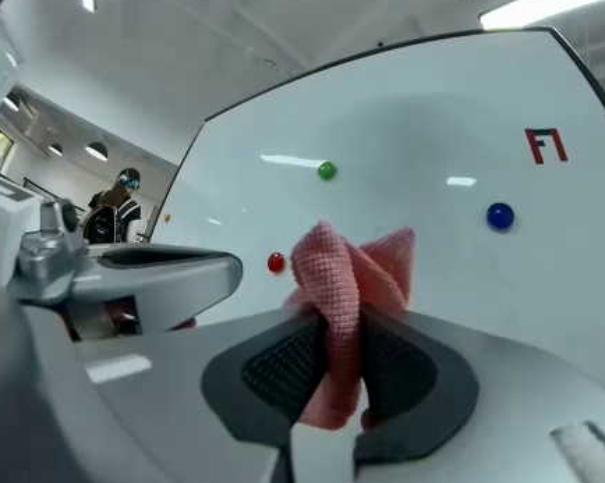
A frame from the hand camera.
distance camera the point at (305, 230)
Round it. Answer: 33 centimeters
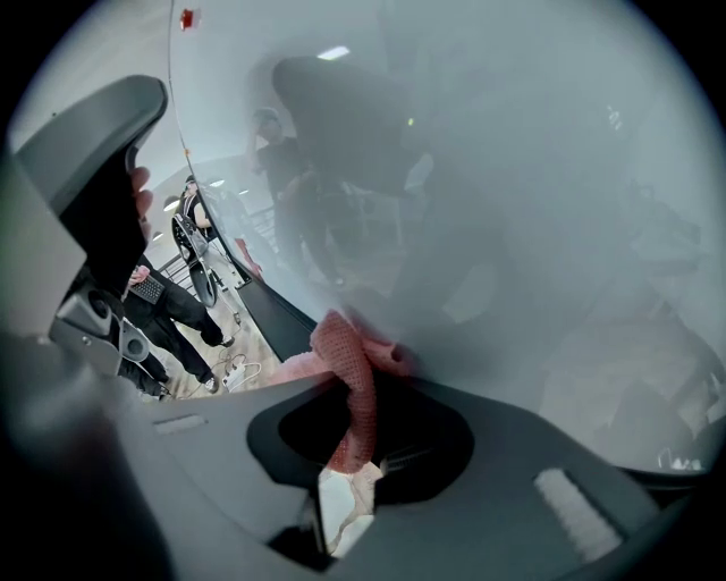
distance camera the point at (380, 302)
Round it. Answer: 9 centimeters
